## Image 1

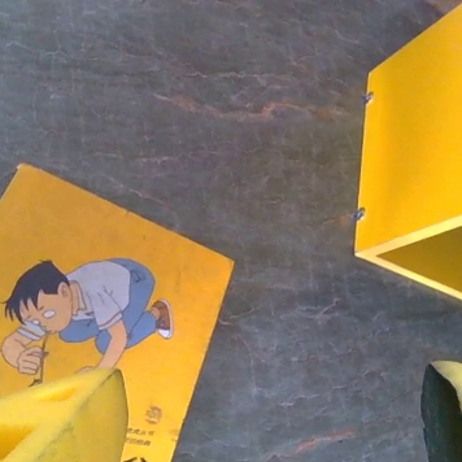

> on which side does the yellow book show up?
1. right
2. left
2
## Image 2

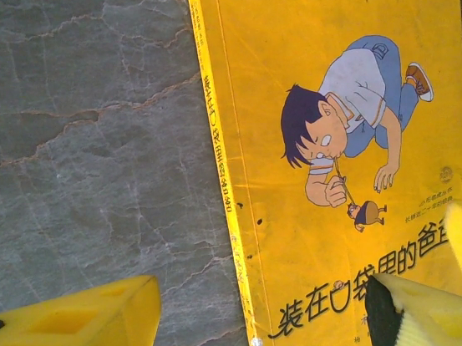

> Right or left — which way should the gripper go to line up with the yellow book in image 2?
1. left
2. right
2
